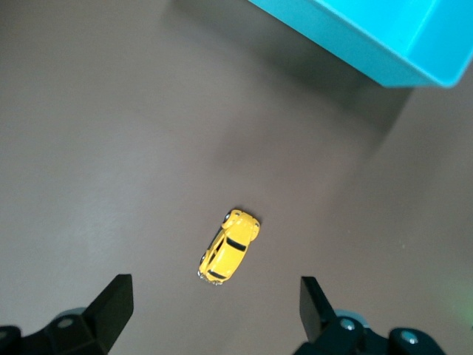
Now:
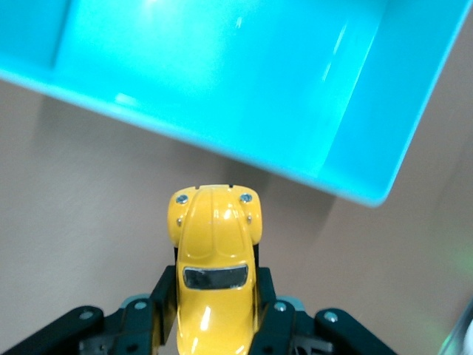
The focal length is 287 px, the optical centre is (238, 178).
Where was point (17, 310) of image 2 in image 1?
[123, 157]
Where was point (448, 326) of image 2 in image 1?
out of view
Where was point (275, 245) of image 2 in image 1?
[338, 148]
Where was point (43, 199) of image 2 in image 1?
[159, 65]
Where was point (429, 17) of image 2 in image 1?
out of view
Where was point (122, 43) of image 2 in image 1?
out of view
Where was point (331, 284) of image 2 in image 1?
[384, 200]
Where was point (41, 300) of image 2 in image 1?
[141, 153]
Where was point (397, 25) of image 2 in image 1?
out of view
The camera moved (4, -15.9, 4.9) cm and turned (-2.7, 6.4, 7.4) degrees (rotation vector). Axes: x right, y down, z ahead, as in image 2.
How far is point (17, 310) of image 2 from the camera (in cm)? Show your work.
In image 1: (123, 157)
Lens distortion: small
Without the rotation = (123, 157) rotated by (2.7, -6.4, -7.4) degrees = (81, 160)
Disparity in y = 160 - 310 = -150 px
Pixels from centre = 160 - 178 = -18 px
Depth = (focal length * move down - pixels from centre * move ahead) / disparity = (287 * (-15.9) - (-18) * 4.9) / (-150) = (-4563.3 - (-88.2)) / (-150) = -4475.1 / (-150) = 29.8 cm
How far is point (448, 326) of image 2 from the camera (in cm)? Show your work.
In image 1: out of view, so can't triangulate
Depth ≈ 47.7 cm
